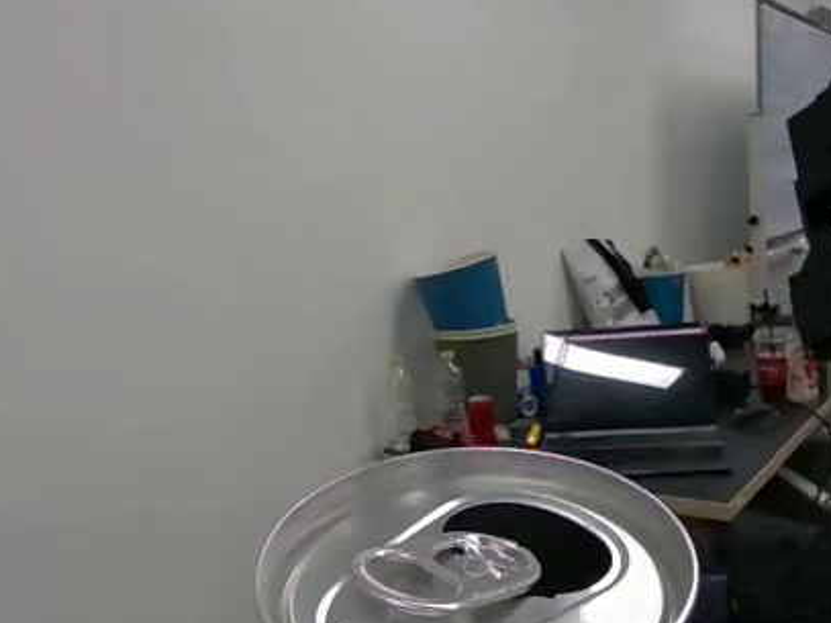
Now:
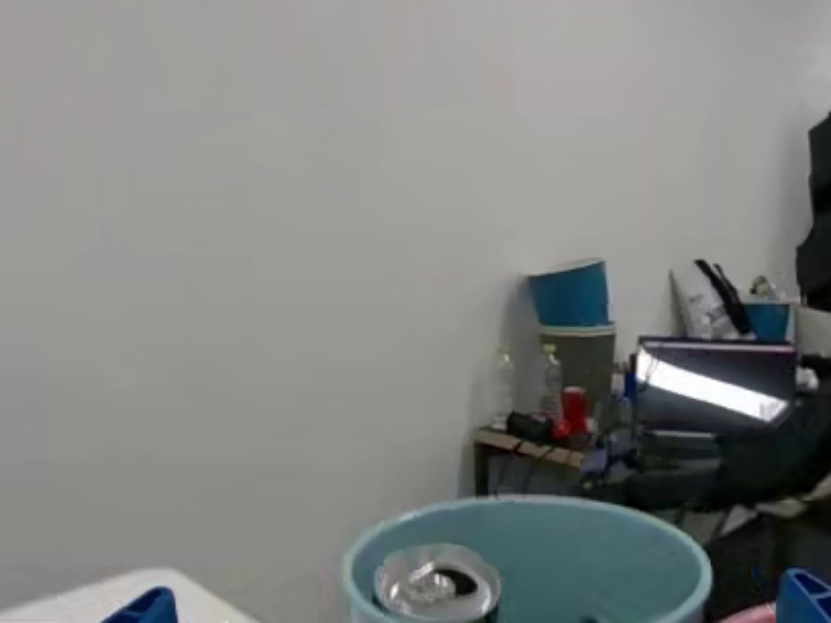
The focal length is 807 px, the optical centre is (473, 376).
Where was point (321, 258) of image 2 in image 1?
[175, 289]
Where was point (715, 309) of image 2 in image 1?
[613, 288]
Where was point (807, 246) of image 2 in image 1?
[806, 275]
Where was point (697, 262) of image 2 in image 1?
[589, 241]
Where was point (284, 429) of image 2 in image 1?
[156, 494]
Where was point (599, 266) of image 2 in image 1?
[491, 260]
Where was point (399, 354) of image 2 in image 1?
[281, 386]
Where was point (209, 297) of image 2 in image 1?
[40, 354]
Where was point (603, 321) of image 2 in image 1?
[502, 320]
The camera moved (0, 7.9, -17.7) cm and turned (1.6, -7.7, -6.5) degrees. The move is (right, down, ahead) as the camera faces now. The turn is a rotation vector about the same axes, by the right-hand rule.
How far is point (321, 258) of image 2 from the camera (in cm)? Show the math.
In image 1: (175, 289)
Lens distortion: small
With the camera's turn undone = (175, 289) rotated by (-1.6, 7.7, 6.5) degrees = (303, 289)
Parallax in y = 289 - 258 = 31 px
Pixels from centre = 289 - 376 = -87 px
Depth = (focal length * move down - pixels from centre * move ahead) / parallax = (807 * 7.9 - (-87) * (-17.7)) / 31 = (6375.3 - 1539.9) / 31 = 4835.4 / 31 = 156.0 cm
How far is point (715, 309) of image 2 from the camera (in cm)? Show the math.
In image 1: (613, 288)
Lens distortion: small
With the camera's turn undone = (613, 288) rotated by (-1.6, 7.7, 6.5) degrees = (736, 331)
Parallax in y = 331 - 309 = 22 px
Pixels from centre = 331 - 376 = -45 px
Depth = (focal length * move down - pixels from centre * move ahead) / parallax = (807 * 7.9 - (-45) * (-17.7)) / 22 = (6375.3 - 796.5) / 22 = 5578.8 / 22 = 253.6 cm
